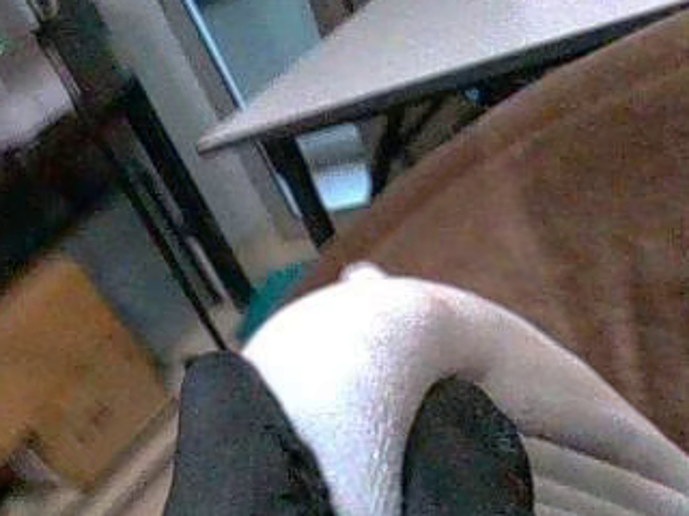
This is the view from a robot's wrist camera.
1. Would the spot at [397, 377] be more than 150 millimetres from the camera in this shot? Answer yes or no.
No
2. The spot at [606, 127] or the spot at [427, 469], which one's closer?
the spot at [427, 469]
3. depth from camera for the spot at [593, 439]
I'd say 114 millimetres.
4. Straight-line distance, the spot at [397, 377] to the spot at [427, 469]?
Roughly 11 millimetres in a straight line.
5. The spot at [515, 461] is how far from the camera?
It's 74 millimetres away.
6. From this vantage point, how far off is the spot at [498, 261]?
It's about 602 millimetres away.
